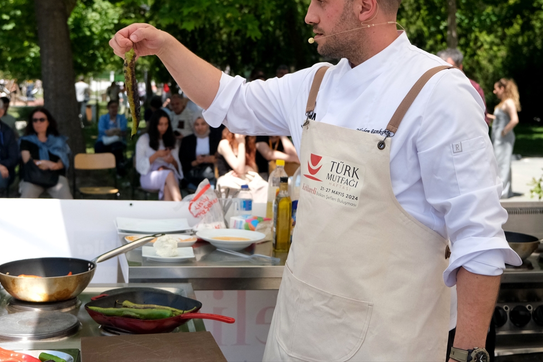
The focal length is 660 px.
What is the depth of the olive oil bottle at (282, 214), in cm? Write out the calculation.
Endpoints: (283, 176), (281, 252)
True size ≈ 36.3 cm
Size in pixels = sqrt((283 - 281)^2 + (252 - 176)^2) = 76 px
Depth = focal length * true size / size in pixels = 660 * 36.3 / 76 = 315.2 cm
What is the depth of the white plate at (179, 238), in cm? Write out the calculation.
Endpoints: (124, 238), (196, 241)
True size ≈ 35.2 cm
Size in pixels = sqrt((196 - 124)^2 + (241 - 238)^2) = 72 px
Depth = focal length * true size / size in pixels = 660 * 35.2 / 72 = 322.7 cm
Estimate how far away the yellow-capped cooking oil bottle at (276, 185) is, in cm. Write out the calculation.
Endpoints: (285, 162), (265, 216)
True size ≈ 30.2 cm
Size in pixels = sqrt((285 - 265)^2 + (216 - 162)^2) = 58 px
Depth = focal length * true size / size in pixels = 660 * 30.2 / 58 = 343.7 cm
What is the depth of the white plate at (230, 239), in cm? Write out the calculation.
Endpoints: (196, 234), (264, 238)
True size ≈ 33.3 cm
Size in pixels = sqrt((264 - 196)^2 + (238 - 234)^2) = 68 px
Depth = focal length * true size / size in pixels = 660 * 33.3 / 68 = 323.2 cm
